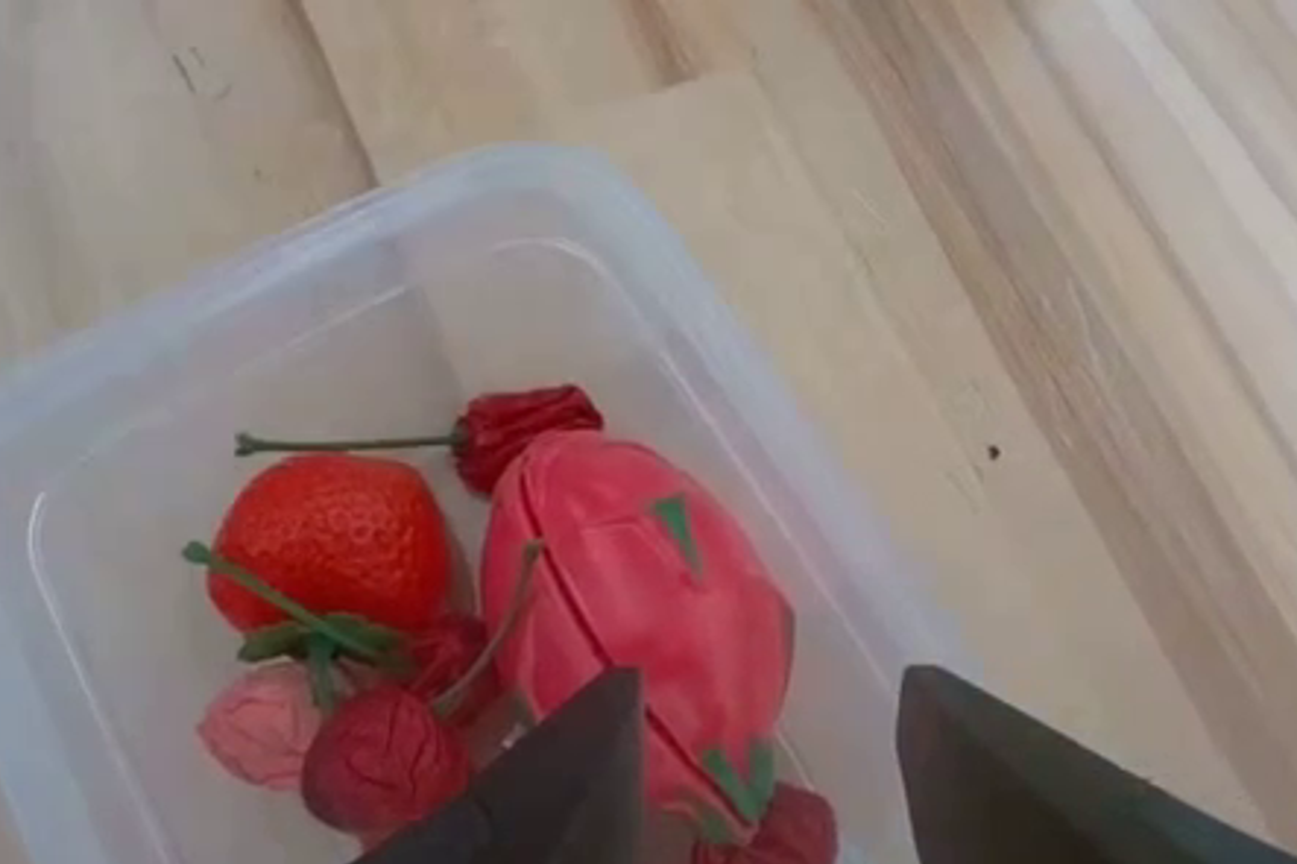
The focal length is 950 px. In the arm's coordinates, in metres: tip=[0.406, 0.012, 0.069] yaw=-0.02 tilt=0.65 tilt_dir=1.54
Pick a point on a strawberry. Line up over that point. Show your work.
Strawberry: pixel (332, 537)
Going straight down, the gripper lands at: (762, 726)
Offset right in the picture ≈ -0.070 m
Offset up in the picture ≈ 0.032 m
Picture right, in the arm's axes = (cos(yaw), sin(yaw)) = (cos(-0.02), sin(-0.02)) = (1.000, -0.020)
Picture up, in the arm's axes = (-sin(yaw), cos(yaw)) = (0.020, 1.000)
Move = offset right · picture right + offset up · picture up = -0.070 · (1.000, -0.020) + 0.032 · (0.020, 1.000) = (-0.069, 0.033) m
New position = tip + move = (0.406, 0.012) + (-0.069, 0.033) = (0.337, 0.045) m
Distance to move = √((-0.069)² + 0.033²) = 0.076 m
Lined up already (within 0.02 m)? 0.076 ≥ 0.02, so no
